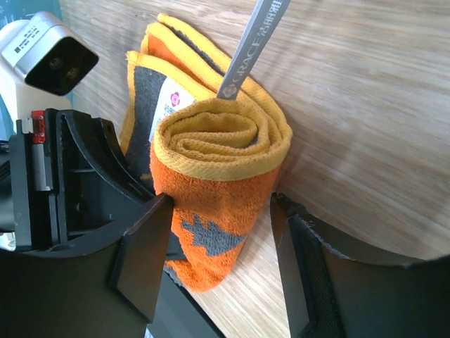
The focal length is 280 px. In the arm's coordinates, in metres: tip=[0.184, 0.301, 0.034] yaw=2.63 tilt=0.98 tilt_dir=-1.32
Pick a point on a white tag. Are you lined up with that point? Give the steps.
White tag: at (174, 98)
Spot straight below the gripper: (249, 192)
Error right in the image ≈ -0.046 m
Error up in the image ≈ 0.054 m
Image right, in the arm's axes = (cos(yaw), sin(yaw)) = (cos(2.63), sin(2.63)) = (-0.872, 0.490)
Image up, in the arm's axes = (-sin(yaw), cos(yaw)) = (-0.490, -0.872)
Move = error right * image right + error up * image up = -0.046 * (-0.872, 0.490) + 0.054 * (-0.490, -0.872) = (0.014, -0.070) m
Goal = tip + move = (0.184, 0.301) + (0.014, -0.070) = (0.198, 0.231) m
Distance to move = sqrt(0.014^2 + (-0.070)^2) = 0.071 m
Lined up (within 0.02 m)? 0.071 >= 0.02, so no
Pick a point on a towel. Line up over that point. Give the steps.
Towel: at (214, 151)
Spot straight below the gripper: (249, 192)
Error right in the image ≈ 0.012 m, ignoring height (the point only appears left of the landing spot because of the viewpoint)
Error up in the image ≈ 0.031 m
Image right, in the arm's axes = (cos(yaw), sin(yaw)) = (cos(2.63), sin(2.63)) = (-0.872, 0.490)
Image up, in the arm's axes = (-sin(yaw), cos(yaw)) = (-0.490, -0.872)
Move = error right * image right + error up * image up = 0.012 * (-0.872, 0.490) + 0.031 * (-0.490, -0.872) = (-0.026, -0.021) m
Goal = tip + move = (0.184, 0.301) + (-0.026, -0.021) = (0.158, 0.280) m
Distance to move = sqrt((-0.026)^2 + (-0.021)^2) = 0.033 m
Lined up before moving (within 0.02 m)? 0.033 >= 0.02, so no
